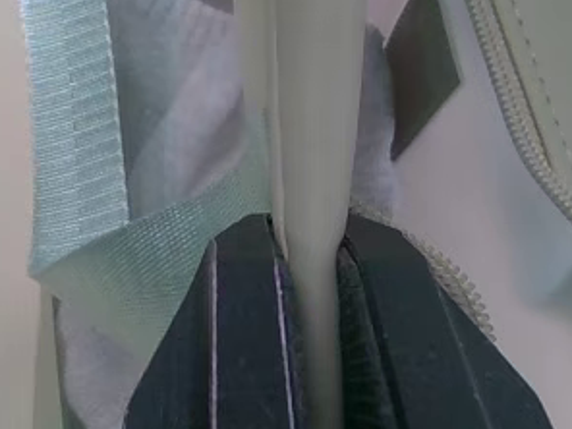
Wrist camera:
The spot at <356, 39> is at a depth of 0.086 m.
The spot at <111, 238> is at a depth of 0.119 m.
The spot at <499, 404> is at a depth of 0.065 m.
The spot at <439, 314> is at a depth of 0.071 m.
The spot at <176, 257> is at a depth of 0.113 m.
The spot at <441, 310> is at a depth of 0.072 m.
